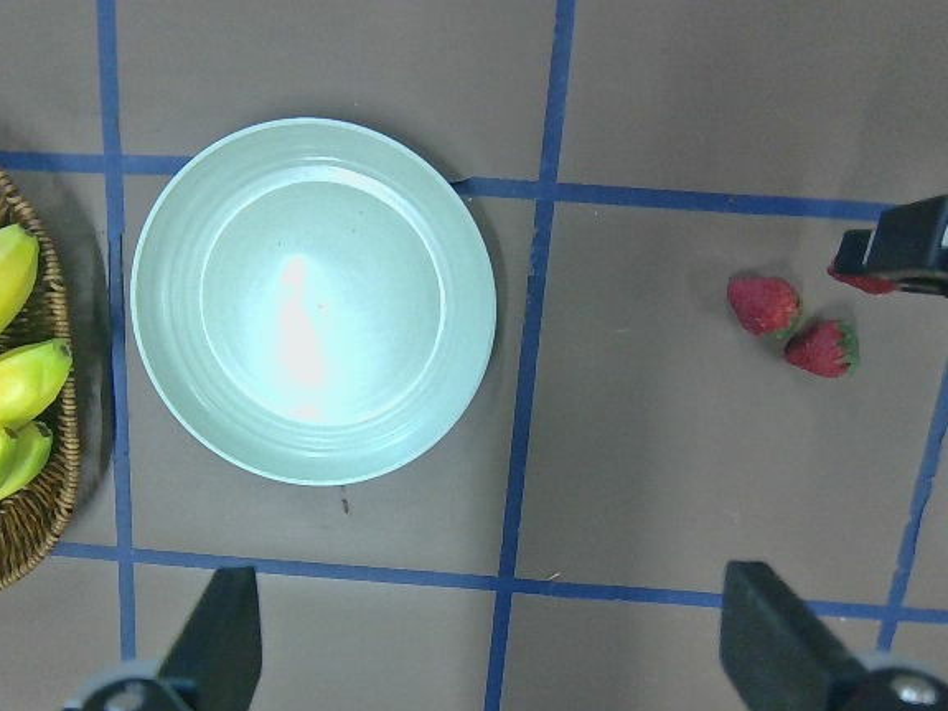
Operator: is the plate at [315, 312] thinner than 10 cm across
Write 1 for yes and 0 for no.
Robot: 0
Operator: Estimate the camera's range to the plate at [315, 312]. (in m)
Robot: 0.433
